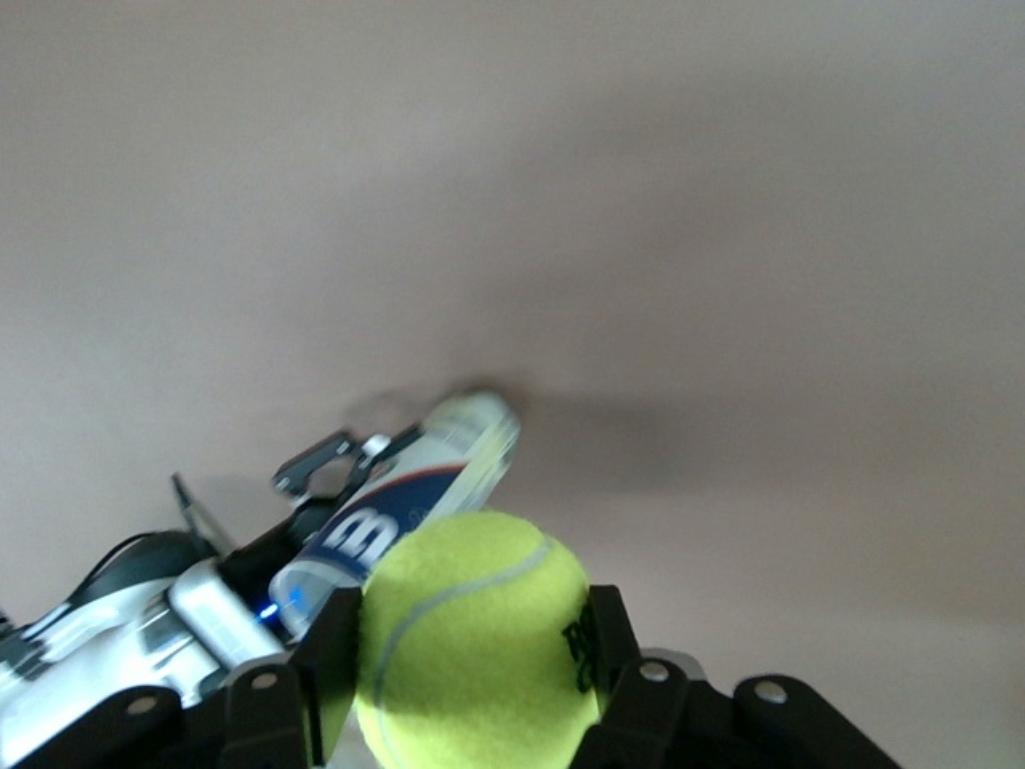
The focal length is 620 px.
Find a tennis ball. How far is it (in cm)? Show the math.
Location: (468, 668)
Edge pixels: (361, 640), (566, 640)
Span in pixels = 566 - 361 = 205 px
Actual span ≈ 4.8 cm
Depth = focal length · actual span / span in pixels = 620 · 4.8 / 205 = 14.5 cm
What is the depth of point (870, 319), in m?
0.363
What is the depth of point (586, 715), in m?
0.143
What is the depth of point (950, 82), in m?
0.299
